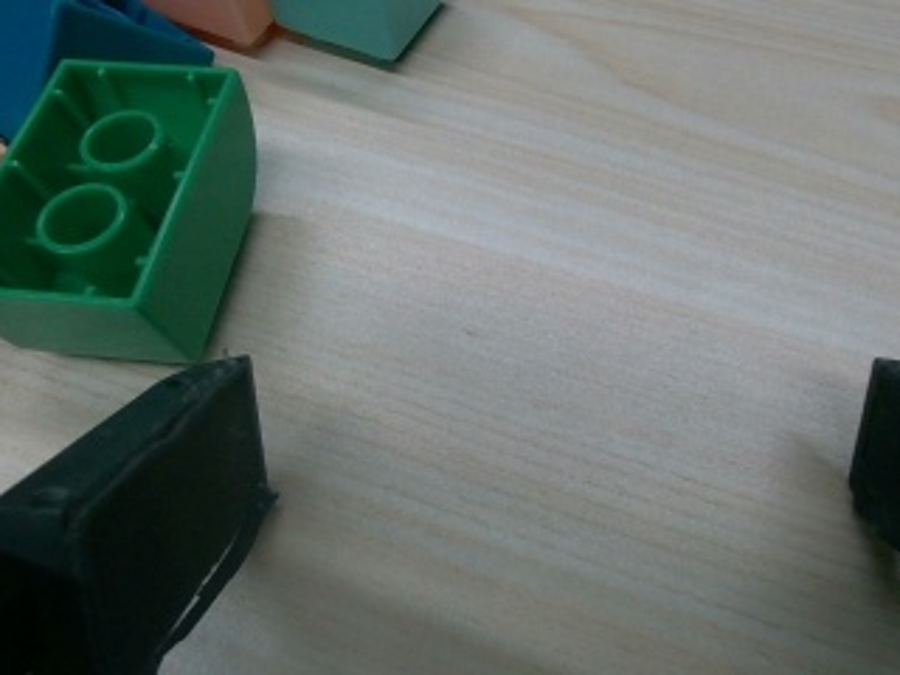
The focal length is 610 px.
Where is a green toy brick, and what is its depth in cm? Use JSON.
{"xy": [105, 234], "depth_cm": 9.2}
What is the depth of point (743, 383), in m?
0.105
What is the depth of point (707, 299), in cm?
11.3
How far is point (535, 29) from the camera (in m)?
0.148
